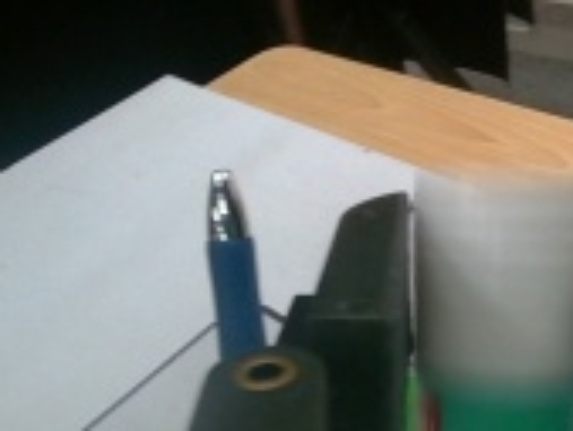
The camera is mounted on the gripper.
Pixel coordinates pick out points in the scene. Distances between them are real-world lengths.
Between pixel (x=432, y=151) and pixel (x=249, y=15), how far is it? Tell me briefly. The distance is about 109.4 cm.
How far is pixel (x=534, y=76) from where the picture was taken? Tell me briefly. Close to 164.1 cm.
How far is pixel (x=374, y=32) from me, looking through this camera? Tell me briefly. Its depth is about 148.1 cm.
Estimate how far from the lens pixel (x=249, y=15) is. Tell me briefly. Its depth is about 145.4 cm.
Which has the larger distance to the camera, pixel (x=5, y=246) or pixel (x=120, y=412)? Tell me briefly. Pixel (x=5, y=246) is farther.
Distance of pixel (x=255, y=110) from camera < 30 cm? Write 1 for yes and 0 for no. 0
Depth of pixel (x=432, y=151) from the viewer? Tell me briefly. Pixel (x=432, y=151) sits about 42.7 cm away.
